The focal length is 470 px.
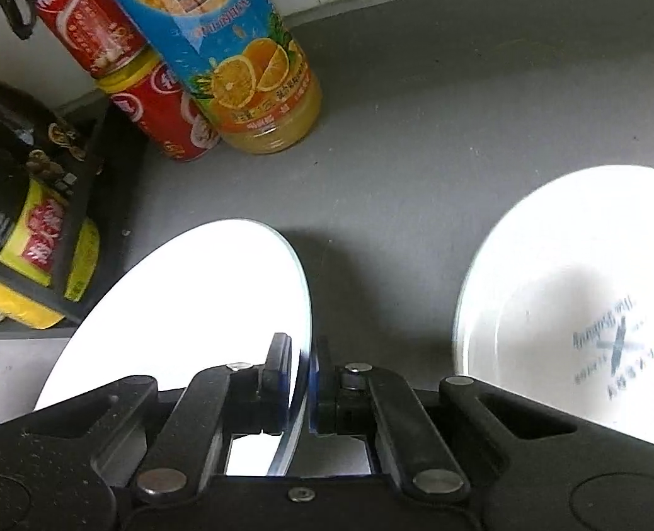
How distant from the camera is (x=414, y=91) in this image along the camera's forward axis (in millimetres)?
299

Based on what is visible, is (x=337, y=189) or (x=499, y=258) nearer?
(x=499, y=258)

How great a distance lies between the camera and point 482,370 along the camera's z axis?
207 millimetres

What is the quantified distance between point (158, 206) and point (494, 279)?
254mm

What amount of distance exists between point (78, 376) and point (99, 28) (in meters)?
0.207

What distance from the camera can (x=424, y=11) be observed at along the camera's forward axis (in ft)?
0.946

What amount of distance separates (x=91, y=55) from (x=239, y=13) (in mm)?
107

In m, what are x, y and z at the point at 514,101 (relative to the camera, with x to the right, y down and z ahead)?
(0.122, -0.103, 0.268)

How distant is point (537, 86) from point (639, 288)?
147 millimetres

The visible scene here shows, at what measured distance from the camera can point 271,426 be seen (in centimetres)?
10.3

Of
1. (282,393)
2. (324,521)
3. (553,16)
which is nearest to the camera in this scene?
(324,521)

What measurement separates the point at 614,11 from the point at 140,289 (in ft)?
1.218

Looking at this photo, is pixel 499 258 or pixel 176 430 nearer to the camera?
pixel 176 430

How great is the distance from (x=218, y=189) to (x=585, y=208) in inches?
9.58

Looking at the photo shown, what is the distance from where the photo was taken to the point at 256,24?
9.15 inches

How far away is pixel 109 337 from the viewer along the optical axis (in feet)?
0.696

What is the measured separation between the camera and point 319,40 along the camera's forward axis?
12.47 inches

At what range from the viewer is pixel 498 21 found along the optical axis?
285mm

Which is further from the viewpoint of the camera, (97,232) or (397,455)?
(97,232)

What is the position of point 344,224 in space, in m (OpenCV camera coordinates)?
(0.010, -0.025, 0.278)

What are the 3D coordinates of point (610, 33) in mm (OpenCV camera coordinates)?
(209, -163, 258)

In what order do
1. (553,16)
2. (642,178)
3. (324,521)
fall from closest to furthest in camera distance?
(324,521) < (642,178) < (553,16)

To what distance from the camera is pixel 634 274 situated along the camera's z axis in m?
0.199
